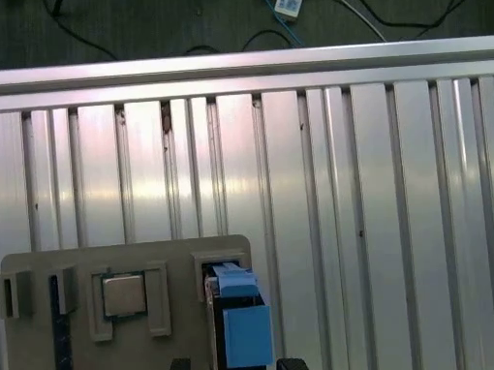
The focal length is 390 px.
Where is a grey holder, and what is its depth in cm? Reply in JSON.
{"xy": [131, 362], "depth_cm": 31.7}
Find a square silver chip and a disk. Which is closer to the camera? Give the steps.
Square silver chip: at (124, 295), depth ≈ 30.9 cm
Disk: at (244, 329), depth ≈ 16.9 cm
Depths: 16.9 < 30.9
Closer: disk
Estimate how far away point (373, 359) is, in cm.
33.5
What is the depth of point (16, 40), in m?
1.179
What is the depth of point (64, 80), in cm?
33.0
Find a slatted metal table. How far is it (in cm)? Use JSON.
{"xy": [368, 233], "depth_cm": 33.7}
